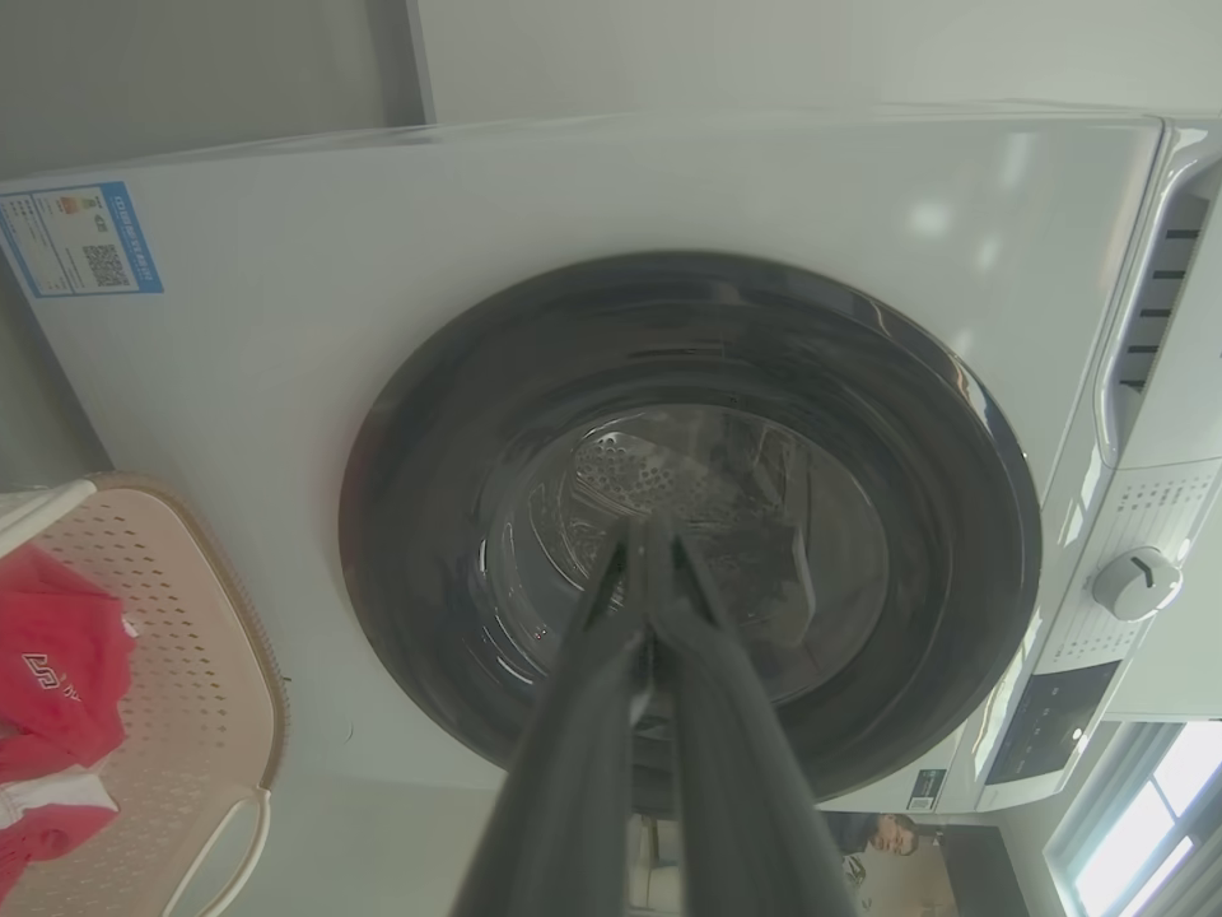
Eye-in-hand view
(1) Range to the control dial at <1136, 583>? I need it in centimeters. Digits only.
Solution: 45.2
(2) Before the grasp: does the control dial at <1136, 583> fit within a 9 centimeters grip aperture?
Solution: Yes.
